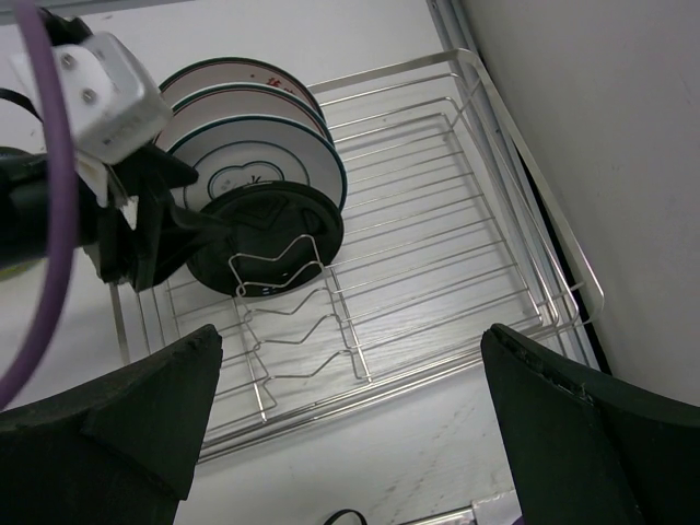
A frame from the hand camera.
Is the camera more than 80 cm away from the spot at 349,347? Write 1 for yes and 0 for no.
0
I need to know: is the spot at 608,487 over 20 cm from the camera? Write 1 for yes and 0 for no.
0
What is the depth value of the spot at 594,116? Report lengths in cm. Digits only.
43
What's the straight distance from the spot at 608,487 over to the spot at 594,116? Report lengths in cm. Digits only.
45
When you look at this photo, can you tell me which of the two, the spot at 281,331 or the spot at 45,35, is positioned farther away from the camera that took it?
spot at 281,331
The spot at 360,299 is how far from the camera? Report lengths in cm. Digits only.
47
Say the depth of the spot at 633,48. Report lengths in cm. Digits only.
37
